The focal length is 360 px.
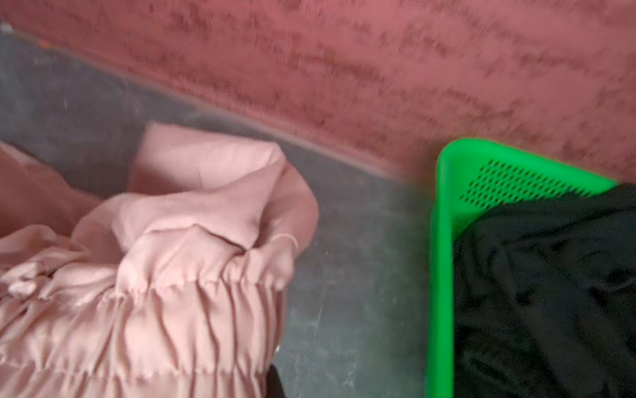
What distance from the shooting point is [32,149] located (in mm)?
414

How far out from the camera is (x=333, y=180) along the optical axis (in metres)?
0.525

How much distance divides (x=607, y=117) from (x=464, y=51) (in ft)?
0.560

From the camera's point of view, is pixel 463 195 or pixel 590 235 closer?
pixel 590 235

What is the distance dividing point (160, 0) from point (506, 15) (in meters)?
0.433

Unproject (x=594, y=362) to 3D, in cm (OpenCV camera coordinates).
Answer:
(23.8, 13.5, 37.7)

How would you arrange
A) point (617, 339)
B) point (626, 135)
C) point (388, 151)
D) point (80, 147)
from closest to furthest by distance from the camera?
1. point (617, 339)
2. point (80, 147)
3. point (626, 135)
4. point (388, 151)

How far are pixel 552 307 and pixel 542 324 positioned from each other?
0.047 metres

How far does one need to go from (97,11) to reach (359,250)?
534 mm

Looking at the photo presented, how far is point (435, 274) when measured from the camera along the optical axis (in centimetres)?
40.3

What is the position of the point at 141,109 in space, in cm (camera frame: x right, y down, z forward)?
(-27.3, -13.0, 50.2)

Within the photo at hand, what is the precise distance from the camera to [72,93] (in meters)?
0.484

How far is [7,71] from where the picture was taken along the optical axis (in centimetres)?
47.1

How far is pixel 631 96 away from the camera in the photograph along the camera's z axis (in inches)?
17.54

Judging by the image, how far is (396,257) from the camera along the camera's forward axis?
0.482m

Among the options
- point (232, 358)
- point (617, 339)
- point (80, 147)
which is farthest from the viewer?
point (80, 147)

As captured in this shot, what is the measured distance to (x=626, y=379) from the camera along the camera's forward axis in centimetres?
37.2

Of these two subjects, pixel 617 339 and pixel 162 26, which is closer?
pixel 617 339

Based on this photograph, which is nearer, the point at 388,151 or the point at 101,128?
the point at 101,128

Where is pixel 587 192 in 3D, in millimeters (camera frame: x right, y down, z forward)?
(321, -9, 514)

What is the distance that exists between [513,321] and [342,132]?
312 millimetres

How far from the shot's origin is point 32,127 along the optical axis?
0.431 meters

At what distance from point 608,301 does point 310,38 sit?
42.6 centimetres
